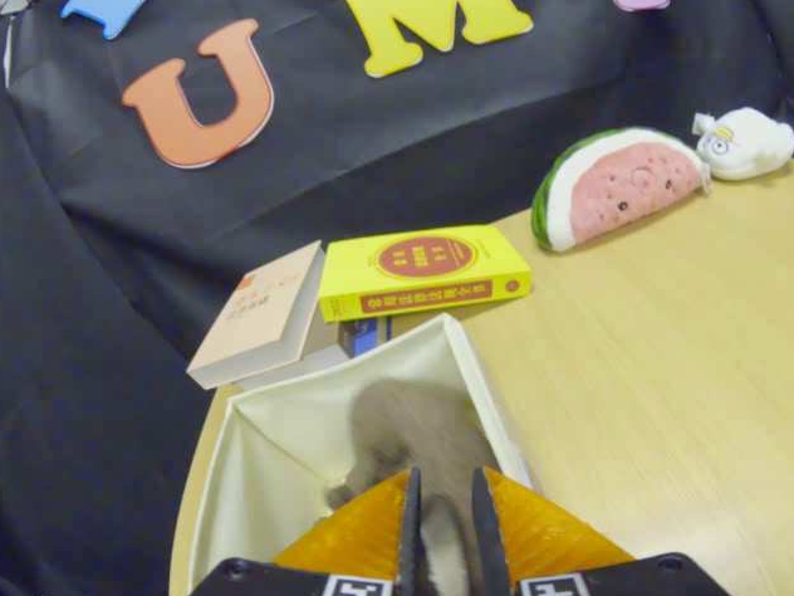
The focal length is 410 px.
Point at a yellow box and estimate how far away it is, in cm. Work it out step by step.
Location: (430, 268)
Edges: (320, 283), (521, 257)
Apparent span = sqrt((521 - 320)^2 + (283 - 257)^2) = 203 px
Actual span ≈ 26.0 cm
Distance from the camera = focal length * actual span / apparent span = 410 * 26.0 / 203 = 52.5 cm
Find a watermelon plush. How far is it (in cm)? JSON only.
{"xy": [621, 177], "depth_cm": 51.2}
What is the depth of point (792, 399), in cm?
23.3
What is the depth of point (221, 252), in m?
0.77
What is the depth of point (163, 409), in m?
0.73
